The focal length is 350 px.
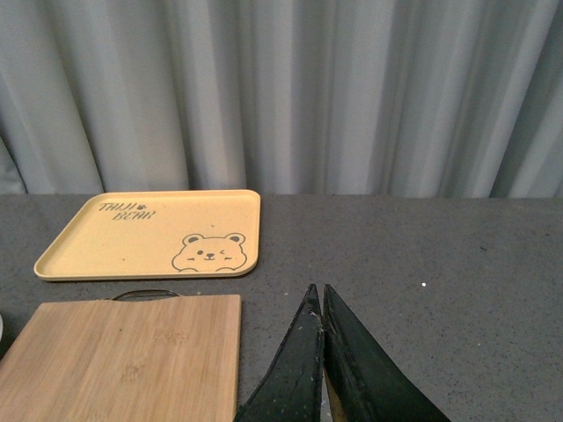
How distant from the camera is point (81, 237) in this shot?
0.556 meters

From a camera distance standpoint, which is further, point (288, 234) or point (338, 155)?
point (338, 155)

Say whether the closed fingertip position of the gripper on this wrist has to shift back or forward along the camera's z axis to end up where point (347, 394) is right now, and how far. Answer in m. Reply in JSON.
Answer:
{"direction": "back", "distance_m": 0.030}

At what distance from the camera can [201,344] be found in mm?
364

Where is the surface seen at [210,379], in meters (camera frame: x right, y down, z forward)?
(-0.068, 0.156, 0.331)

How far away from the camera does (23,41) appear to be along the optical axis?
1.678ft

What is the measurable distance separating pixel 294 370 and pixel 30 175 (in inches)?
30.59

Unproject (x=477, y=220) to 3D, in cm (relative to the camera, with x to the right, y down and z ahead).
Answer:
(33.8, 0.8, 60.3)

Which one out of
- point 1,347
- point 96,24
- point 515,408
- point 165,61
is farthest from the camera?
point 165,61

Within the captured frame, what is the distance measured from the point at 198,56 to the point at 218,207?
0.824 feet

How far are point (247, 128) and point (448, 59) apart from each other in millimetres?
349

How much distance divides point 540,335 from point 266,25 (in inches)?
21.89

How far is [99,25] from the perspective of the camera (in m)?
0.504

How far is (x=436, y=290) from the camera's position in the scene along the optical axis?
45.5 centimetres

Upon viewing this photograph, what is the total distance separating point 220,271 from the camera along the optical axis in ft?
1.596

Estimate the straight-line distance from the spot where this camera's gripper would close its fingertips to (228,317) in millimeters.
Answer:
317

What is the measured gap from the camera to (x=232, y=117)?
609mm

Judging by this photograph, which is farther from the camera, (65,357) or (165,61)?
(165,61)

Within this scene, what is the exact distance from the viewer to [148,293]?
45.4cm

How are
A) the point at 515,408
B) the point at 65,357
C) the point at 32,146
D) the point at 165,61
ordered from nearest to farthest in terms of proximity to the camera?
1. the point at 515,408
2. the point at 65,357
3. the point at 165,61
4. the point at 32,146

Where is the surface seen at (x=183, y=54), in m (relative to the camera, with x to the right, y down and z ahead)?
(-0.157, -0.257, 0.555)

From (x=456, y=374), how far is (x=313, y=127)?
450mm

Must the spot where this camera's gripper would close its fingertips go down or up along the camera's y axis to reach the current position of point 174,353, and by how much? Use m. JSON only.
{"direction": "down", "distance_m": 0.119}

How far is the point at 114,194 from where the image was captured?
66.1cm

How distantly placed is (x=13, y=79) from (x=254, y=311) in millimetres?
515

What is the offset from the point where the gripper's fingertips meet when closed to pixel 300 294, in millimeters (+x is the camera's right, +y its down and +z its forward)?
(16, 79, 350)

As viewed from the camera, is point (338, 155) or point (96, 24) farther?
point (338, 155)
